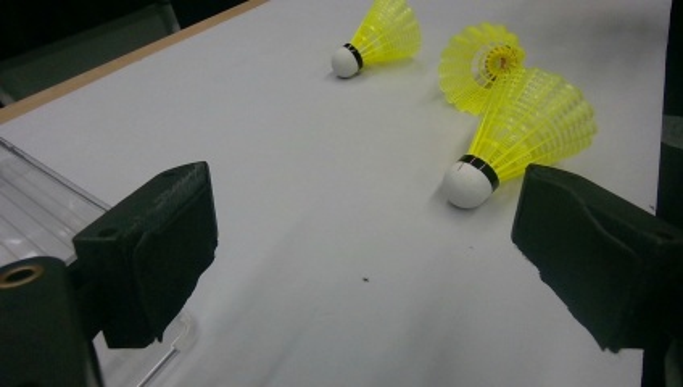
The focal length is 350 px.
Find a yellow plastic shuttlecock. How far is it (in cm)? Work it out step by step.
Location: (387, 37)
Opposite edges: (343, 45), (416, 20)
Size in pixels = √((416 - 343)² + (45 - 20)²) = 77 px
Physical size ≈ 7.2 cm
Distance = focal length · physical size / size in pixels = 350 · 7.2 / 77 = 32.7 cm
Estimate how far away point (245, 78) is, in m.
0.358
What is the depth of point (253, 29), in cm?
46.7
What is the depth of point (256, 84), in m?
0.346
